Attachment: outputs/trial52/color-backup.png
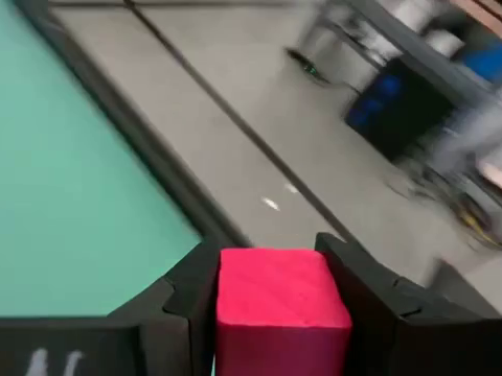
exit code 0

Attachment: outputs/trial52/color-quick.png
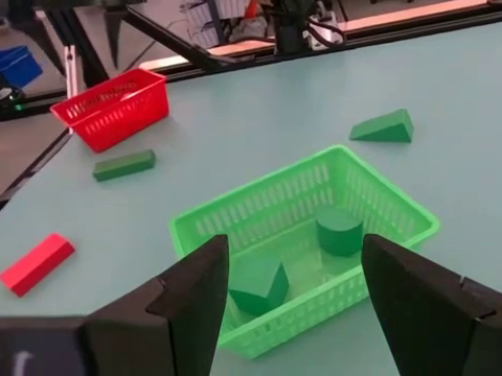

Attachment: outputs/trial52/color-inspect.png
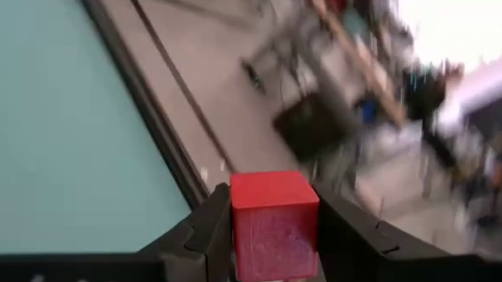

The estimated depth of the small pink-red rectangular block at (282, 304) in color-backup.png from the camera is 0.08 meters.
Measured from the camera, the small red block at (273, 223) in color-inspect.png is 0.09 meters away.
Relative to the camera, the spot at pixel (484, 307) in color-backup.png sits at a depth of 1.73 meters.
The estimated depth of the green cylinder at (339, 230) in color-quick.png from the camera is 0.24 meters.
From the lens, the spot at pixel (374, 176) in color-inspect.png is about 3.11 meters away.
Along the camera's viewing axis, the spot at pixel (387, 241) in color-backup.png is 1.72 meters out.
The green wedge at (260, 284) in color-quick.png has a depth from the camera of 0.22 meters.
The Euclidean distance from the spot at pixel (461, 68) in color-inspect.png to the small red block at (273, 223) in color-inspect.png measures 3.29 meters.
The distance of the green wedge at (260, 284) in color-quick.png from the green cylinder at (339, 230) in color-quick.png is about 0.07 meters.
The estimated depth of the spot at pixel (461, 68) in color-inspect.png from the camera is 2.64 meters.
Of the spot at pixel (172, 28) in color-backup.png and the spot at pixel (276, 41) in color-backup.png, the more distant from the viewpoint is the spot at pixel (276, 41) in color-backup.png.
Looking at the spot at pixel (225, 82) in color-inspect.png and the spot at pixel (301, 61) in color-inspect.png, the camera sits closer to the spot at pixel (225, 82) in color-inspect.png.
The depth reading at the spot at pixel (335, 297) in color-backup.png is 0.08 meters.
